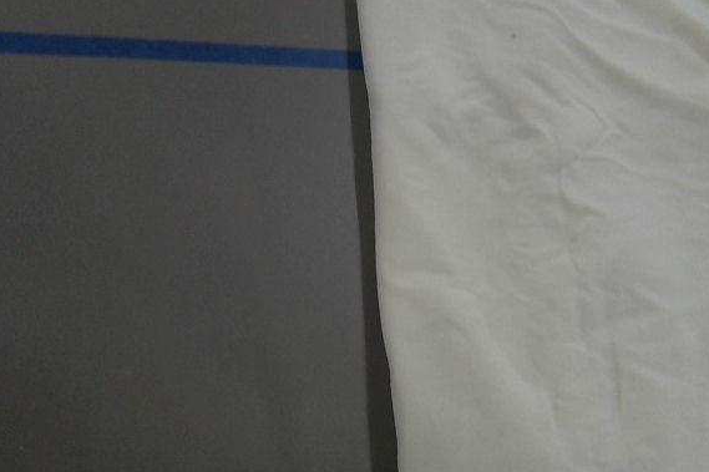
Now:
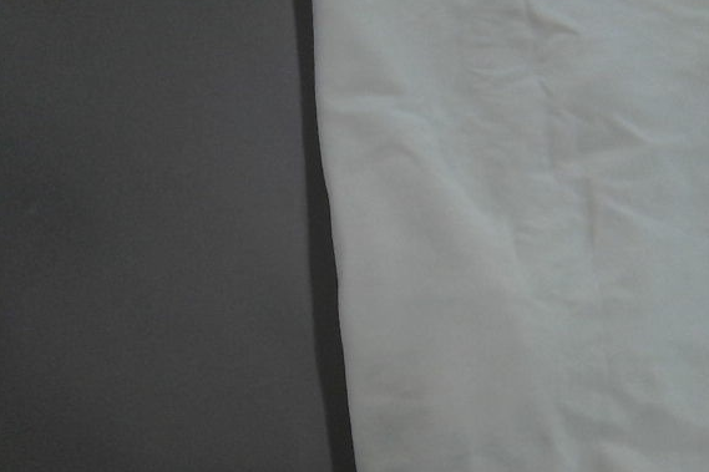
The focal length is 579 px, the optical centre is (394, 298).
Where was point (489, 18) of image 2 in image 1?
[526, 198]
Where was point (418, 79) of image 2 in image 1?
[466, 257]
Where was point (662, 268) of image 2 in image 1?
[680, 426]
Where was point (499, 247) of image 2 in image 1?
[538, 410]
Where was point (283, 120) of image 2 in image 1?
[350, 296]
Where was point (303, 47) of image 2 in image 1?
[367, 230]
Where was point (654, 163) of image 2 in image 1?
[672, 329]
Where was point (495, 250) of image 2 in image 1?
[535, 414]
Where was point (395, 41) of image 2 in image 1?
[446, 223]
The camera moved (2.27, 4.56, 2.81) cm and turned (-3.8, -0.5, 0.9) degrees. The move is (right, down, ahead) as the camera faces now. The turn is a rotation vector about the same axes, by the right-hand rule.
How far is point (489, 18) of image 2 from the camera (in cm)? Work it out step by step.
Same point in image 1: (526, 198)
Lens distortion: small
Corrected for the turn = (526, 198) rotated by (3.8, 0.5, -0.9) degrees = (531, 156)
Shift in y = 156 - 18 = 138 px
Pixels from centre = 156 - 298 = -142 px
Depth = (focal length * move down - pixels from centre * move ahead) / shift = (579 * 4.56 - (-142) * 2.81) / 138 = (2640.24 - (-399.02)) / 138 = 3039.26 / 138 = 22.0 cm
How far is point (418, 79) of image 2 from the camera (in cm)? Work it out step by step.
Same point in image 1: (466, 257)
Lens distortion: small
Corrected for the turn = (466, 257) rotated by (3.8, 0.5, -0.9) degrees = (471, 217)
Shift in y = 217 - 79 = 138 px
Pixels from centre = 217 - 298 = -81 px
Depth = (focal length * move down - pixels from centre * move ahead) / shift = (579 * 4.56 - (-81) * 2.81) / 138 = (2640.24 - (-227.61)) / 138 = 2867.85 / 138 = 20.8 cm
